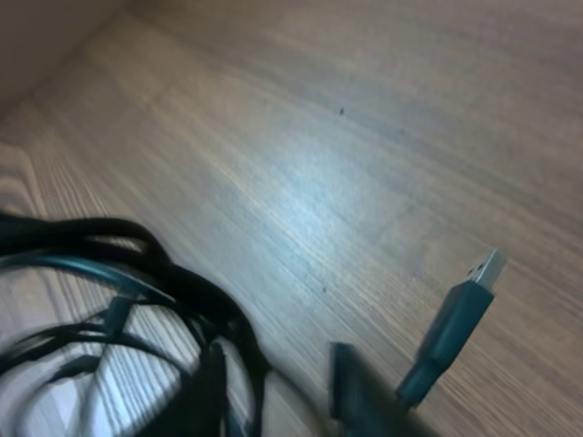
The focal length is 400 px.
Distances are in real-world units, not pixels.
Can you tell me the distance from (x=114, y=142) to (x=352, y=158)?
32.6 cm

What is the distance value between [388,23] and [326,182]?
0.220 metres

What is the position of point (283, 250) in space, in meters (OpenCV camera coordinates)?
(-0.007, 0.030, 0.369)

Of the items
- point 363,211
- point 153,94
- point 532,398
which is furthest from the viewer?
point 153,94

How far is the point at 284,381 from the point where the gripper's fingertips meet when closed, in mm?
242

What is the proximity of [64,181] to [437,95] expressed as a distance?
1.541ft

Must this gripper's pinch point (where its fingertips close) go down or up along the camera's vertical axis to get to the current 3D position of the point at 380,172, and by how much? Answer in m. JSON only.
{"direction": "up", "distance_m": 0.078}

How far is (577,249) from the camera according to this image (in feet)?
0.964

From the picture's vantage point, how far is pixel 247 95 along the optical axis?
479 millimetres

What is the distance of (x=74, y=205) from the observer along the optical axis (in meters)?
0.489

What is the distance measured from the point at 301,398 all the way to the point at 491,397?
135mm

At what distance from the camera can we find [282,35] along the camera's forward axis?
0.509 meters

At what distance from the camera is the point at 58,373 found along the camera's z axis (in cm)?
38.7

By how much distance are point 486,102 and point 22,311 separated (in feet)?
1.767

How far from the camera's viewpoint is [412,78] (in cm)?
41.3

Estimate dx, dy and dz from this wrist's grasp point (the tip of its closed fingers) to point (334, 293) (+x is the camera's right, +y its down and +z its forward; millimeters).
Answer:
(39, 29, 241)

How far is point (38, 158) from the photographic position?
0.560m

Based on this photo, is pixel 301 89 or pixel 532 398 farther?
pixel 301 89

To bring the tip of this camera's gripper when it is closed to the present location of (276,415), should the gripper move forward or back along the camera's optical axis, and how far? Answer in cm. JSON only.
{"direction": "forward", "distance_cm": 21.2}

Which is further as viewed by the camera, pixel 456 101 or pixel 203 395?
pixel 456 101

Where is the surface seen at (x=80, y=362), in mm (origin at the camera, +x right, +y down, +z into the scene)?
(-209, 143, 384)

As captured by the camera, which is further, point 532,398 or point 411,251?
point 411,251

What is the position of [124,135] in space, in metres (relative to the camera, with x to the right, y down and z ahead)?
(-0.223, -0.111, 0.519)

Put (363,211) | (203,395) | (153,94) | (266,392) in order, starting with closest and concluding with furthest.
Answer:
(203,395) → (266,392) → (363,211) → (153,94)

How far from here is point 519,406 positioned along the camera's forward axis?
26.3cm

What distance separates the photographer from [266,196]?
1.323ft

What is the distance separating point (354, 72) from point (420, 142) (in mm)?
125
